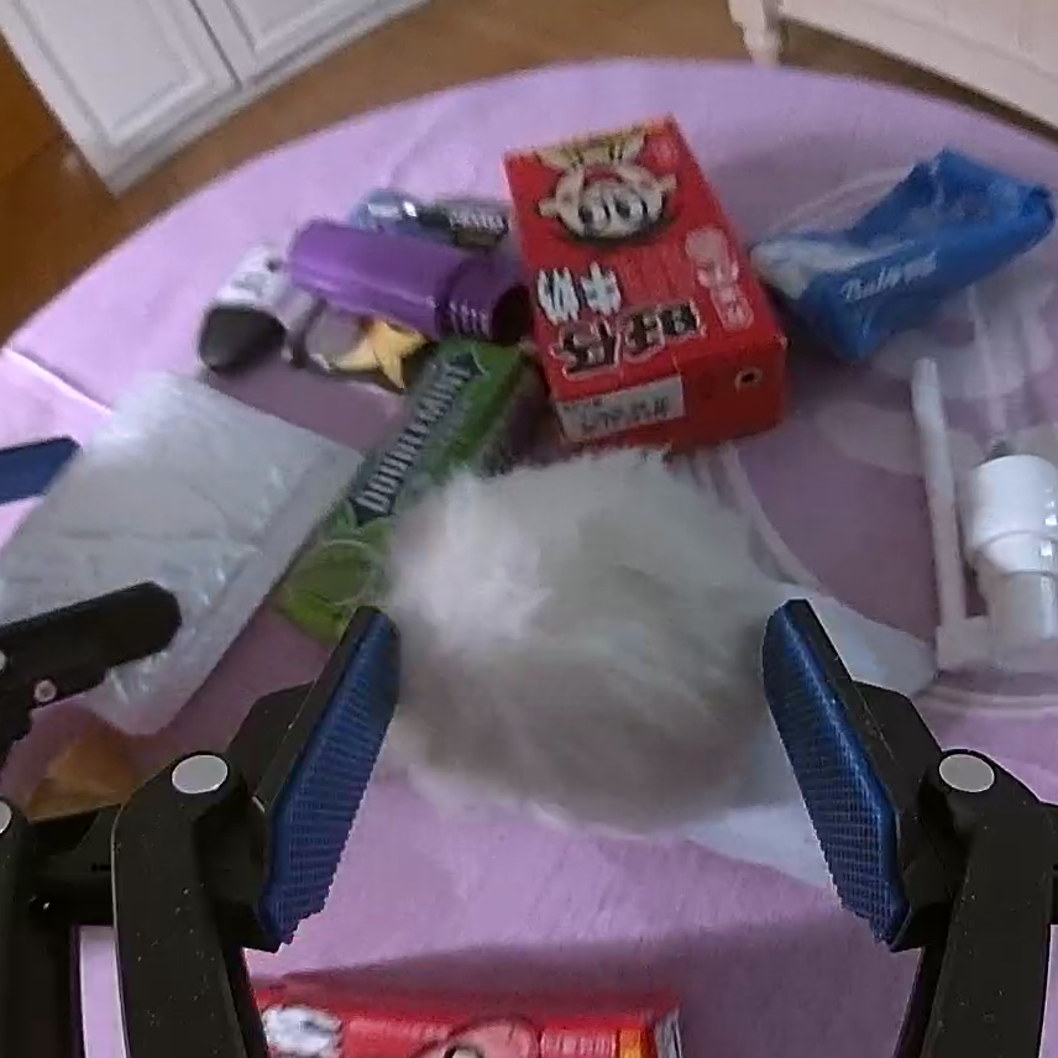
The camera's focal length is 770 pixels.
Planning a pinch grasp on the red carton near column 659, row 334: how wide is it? 2 in
